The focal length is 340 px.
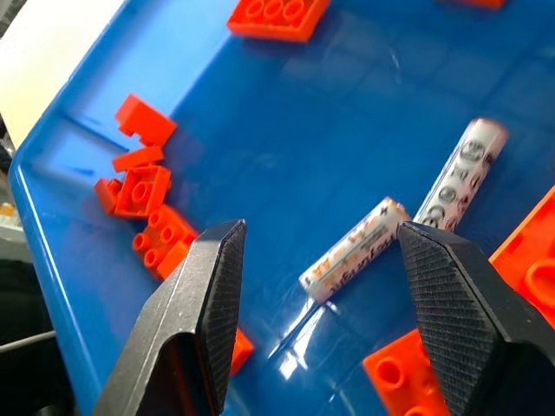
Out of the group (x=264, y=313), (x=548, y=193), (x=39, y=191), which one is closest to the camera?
(x=548, y=193)

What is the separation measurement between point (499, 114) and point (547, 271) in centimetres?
6.4

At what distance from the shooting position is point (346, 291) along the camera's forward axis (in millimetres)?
134

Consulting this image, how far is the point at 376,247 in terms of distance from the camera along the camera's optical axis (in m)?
0.128

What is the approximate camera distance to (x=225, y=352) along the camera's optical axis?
0.073 metres

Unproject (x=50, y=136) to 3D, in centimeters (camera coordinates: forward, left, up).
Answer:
(20.4, 13.4, 4.3)

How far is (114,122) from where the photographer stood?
0.718 feet

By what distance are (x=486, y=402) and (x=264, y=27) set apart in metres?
0.202

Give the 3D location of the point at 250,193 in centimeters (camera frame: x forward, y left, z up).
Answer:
(17.4, 1.2, 0.7)

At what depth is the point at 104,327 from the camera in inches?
5.23

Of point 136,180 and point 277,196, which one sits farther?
point 136,180

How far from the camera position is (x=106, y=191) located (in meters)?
0.218

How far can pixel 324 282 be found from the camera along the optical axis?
0.134 m

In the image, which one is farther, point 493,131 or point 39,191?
point 39,191

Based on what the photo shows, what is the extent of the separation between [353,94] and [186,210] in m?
0.108

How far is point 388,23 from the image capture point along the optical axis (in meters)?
0.166

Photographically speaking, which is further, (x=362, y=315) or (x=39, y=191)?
(x=39, y=191)

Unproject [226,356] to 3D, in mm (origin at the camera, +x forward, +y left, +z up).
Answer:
(74, 10, -32)

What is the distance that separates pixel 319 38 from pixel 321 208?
0.323 ft

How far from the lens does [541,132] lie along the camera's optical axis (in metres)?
0.118

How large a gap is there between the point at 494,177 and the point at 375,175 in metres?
0.043

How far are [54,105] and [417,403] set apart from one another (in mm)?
232

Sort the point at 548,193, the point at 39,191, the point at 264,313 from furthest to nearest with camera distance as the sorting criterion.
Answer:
the point at 39,191 → the point at 264,313 → the point at 548,193
